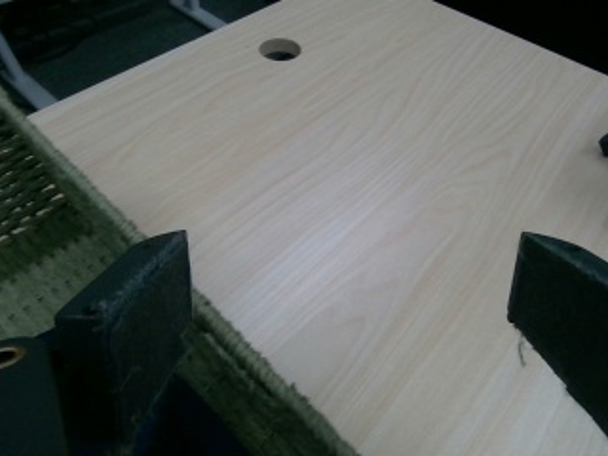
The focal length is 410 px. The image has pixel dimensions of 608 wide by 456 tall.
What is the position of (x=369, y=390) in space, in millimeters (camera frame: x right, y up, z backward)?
(42, -104, -263)

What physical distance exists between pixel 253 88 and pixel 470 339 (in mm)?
326

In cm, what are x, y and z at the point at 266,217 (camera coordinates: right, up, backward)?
(-3.0, 0.8, -34.0)

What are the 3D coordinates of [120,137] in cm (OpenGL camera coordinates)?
(-17.2, 8.5, -39.0)

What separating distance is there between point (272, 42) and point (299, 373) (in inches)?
15.82

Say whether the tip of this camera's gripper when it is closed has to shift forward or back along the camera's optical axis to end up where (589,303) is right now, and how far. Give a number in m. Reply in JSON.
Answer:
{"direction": "back", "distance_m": 0.041}

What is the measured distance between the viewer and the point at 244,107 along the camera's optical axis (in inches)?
16.66

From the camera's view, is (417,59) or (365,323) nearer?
(365,323)

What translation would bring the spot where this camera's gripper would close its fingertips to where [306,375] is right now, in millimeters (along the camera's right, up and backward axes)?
(-11, -88, -154)

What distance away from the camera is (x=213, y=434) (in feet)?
0.781

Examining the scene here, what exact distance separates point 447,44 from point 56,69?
162.6 cm

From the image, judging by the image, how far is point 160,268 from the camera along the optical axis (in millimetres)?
81

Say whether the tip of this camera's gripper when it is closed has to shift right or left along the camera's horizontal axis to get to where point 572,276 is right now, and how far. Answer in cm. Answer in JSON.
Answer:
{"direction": "right", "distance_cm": 3.8}

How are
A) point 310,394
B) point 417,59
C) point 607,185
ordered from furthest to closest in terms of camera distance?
point 417,59
point 607,185
point 310,394

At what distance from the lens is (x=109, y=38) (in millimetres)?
1748

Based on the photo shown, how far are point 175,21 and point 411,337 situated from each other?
1.951m

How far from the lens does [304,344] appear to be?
0.915ft

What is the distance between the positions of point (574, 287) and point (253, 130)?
35.8 cm

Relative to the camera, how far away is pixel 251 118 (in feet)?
1.354

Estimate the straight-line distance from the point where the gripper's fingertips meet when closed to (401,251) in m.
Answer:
0.222

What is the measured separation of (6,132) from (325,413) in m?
0.268

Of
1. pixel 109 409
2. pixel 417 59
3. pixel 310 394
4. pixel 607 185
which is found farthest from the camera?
pixel 417 59

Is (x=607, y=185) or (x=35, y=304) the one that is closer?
(x=35, y=304)

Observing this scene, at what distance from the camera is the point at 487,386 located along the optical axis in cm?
26.6

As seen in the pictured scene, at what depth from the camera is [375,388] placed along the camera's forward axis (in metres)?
0.264

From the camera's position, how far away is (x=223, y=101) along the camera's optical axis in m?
0.428
